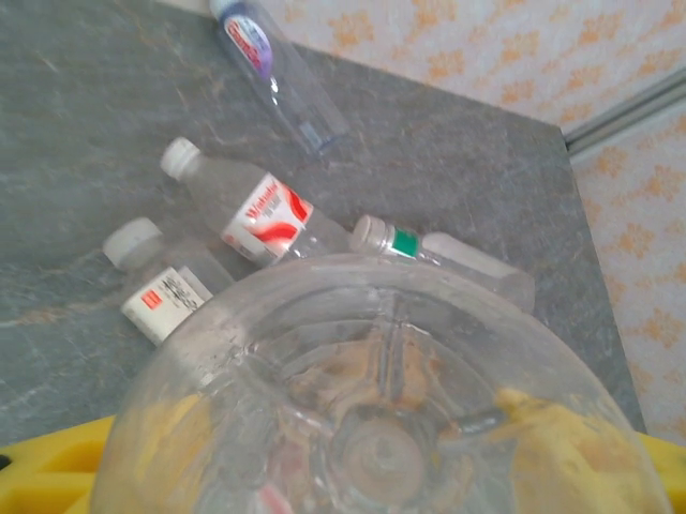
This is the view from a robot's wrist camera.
The location of the white-capped bottle at pixel x=258, y=214: how do I move the white cap at pixel x=182, y=150 there, using the camera's left/right, up/down and forward/back? right by 0.060m, down by 0.051m, back by 0.001m
Can you tell me if the white cap at pixel x=182, y=150 is narrow enough for a gripper that opens to 0.048m? (Y/N) Y
